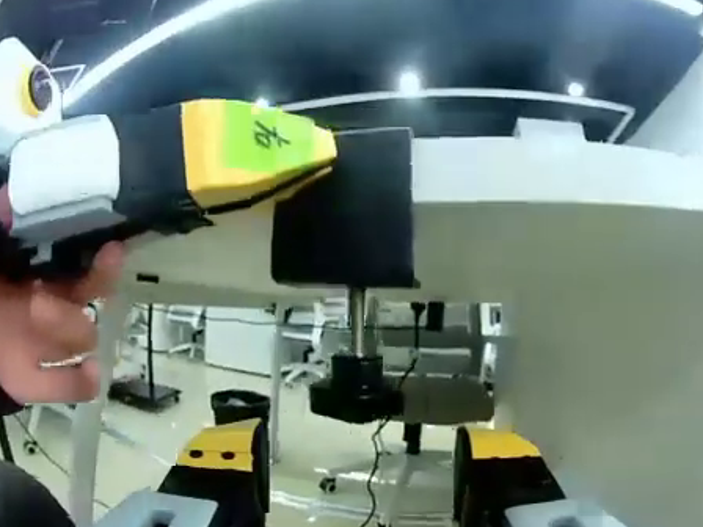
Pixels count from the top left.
Question: How far back from the lens is the seated clamp at column 349, row 209, in centimetres? Format: JSON
Answer: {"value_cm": 11.3}

Question: Along the viewing direction, how far away is the desk at column 603, row 226, in centimetres? Format: JSON
Answer: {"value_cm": 11.3}

Question: What distance separates the untightened screw knob at column 355, row 388 from the camera, in centimetres? Format: JSON
Answer: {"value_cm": 12.2}

Question: Which is further into the scene, the spot at column 203, row 85 or the spot at column 471, row 218? Format: JSON
Answer: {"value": "spot at column 203, row 85"}

Question: Please tell me the depth of the spot at column 465, row 10 as seen from the camera. [centimetres] Format: JSON
Answer: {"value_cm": 194.9}

Question: Guess how far the spot at column 446, row 490 is from the lens. [centimetres] Format: JSON
Answer: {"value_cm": 94.1}

